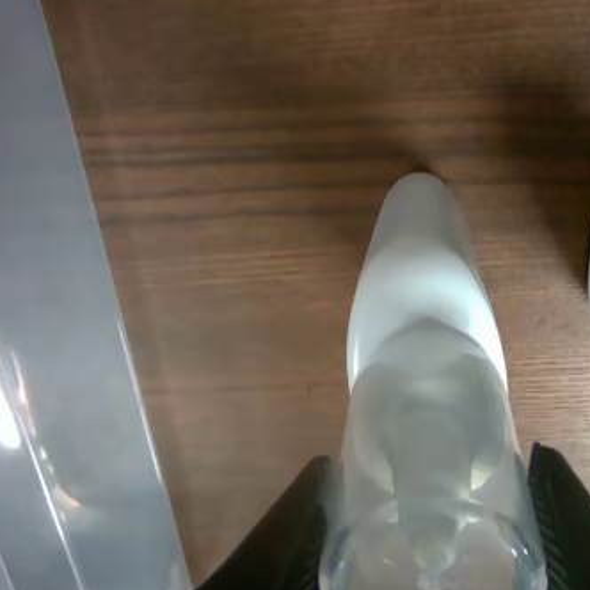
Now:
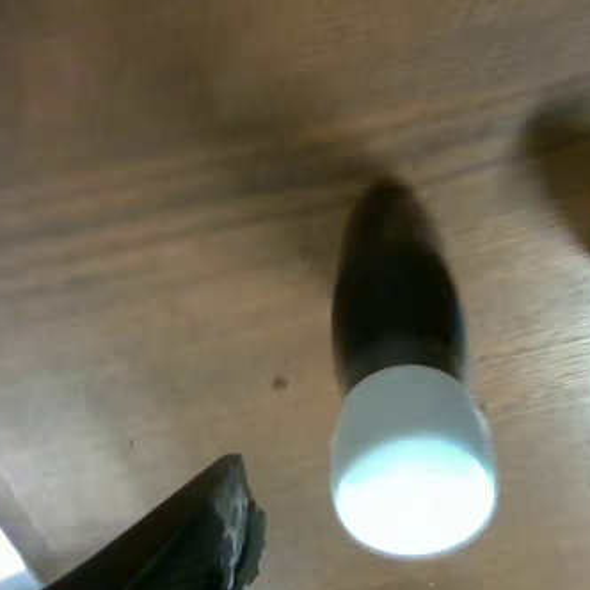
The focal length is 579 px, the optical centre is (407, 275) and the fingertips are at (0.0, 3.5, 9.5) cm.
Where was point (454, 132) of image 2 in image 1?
out of view
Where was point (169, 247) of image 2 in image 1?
[423, 193]
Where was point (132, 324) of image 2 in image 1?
[349, 266]
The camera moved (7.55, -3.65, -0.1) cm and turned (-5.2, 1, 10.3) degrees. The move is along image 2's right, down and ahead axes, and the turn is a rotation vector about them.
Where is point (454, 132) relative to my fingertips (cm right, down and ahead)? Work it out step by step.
In image 1: out of view, so can't triangulate
Depth by eye ≈ 18.6 cm
Right of the camera = (x - centre x) × depth / focal length = (454 - 407) × 18.6 / 579 = 1.5 cm
Down from the camera = (y - centre y) × depth / focal length = (132 - 275) × 18.6 / 579 = -4.6 cm
Offset = (right, down, depth) - fingertips = (1.5, -4.6, 18.6) - (0.0, 3.5, 9.5) = (1.5, -8.1, 9.1) cm
Would closing now pinch that exact spot? no
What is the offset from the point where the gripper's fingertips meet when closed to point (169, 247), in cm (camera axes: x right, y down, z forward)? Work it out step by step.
In image 1: (423, 193)
Lens distortion: small
Corrected for the turn = (423, 193) rotated by (5.2, -1, -10.3) degrees = (393, 138)
Parallax in x = 393 - 169 = 224 px
Pixels from centre = 393 - 407 = -14 px
Depth = (focal length × move right - pixels from centre × move ahead) / parallax = (579 × 7.55 - (-14) × (-0.1)) / 224 = (4371.45 - 1.4) / 224 = 4370.05 / 224 = 19.5 cm
Right of the camera = (x - centre x) × depth / focal length = (169 - 407) × 19.5 / 579 = -8.0 cm
Down from the camera = (y - centre y) × depth / focal length = (247 - 275) × 19.5 / 579 = -0.9 cm
Offset = (right, down, depth) - fingertips = (-8.0, -0.9, 19.5) - (0.0, 3.5, 9.5) = (-8.0, -4.4, 10.0) cm
Would closing now pinch that exact spot? no
